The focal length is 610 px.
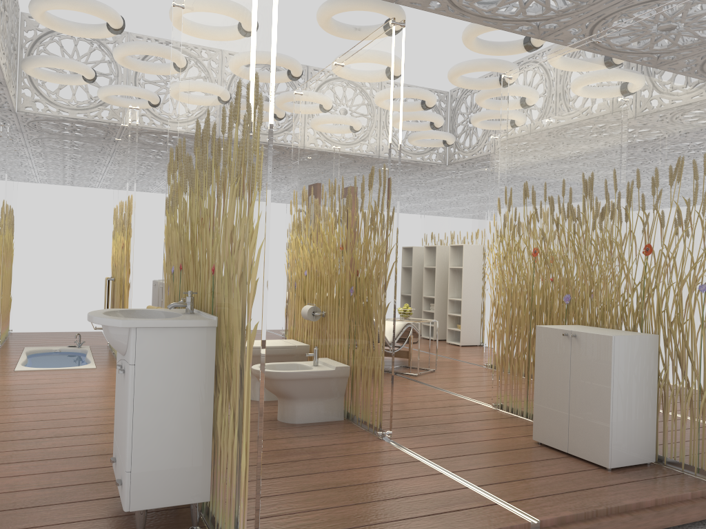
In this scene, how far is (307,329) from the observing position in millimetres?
4915

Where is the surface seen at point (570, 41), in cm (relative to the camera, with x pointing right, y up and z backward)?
(162, 166, -455)

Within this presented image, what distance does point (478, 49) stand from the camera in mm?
5352

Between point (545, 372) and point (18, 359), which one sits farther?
point (18, 359)

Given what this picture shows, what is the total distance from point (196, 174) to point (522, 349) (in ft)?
9.03

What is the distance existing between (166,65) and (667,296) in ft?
16.9

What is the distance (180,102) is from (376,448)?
2235 mm

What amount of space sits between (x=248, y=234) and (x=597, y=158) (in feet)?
8.90

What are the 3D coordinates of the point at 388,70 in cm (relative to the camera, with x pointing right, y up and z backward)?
(22, 121, -381)

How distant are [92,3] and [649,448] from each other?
5004 mm

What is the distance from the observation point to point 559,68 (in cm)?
421

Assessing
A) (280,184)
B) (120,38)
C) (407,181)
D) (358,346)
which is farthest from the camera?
(280,184)

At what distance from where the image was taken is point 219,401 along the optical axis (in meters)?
2.25

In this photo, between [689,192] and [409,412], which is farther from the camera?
[409,412]

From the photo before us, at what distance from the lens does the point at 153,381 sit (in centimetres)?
225

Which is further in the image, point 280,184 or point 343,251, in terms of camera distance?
point 280,184

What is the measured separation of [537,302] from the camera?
433 cm

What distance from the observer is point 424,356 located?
24.9ft

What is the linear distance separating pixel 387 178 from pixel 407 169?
673cm

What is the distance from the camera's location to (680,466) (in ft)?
10.8

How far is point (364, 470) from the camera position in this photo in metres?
3.15

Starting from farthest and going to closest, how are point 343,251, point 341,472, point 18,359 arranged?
point 18,359 > point 343,251 > point 341,472

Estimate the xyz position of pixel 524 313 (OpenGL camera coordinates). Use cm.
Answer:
(125, -35, -444)
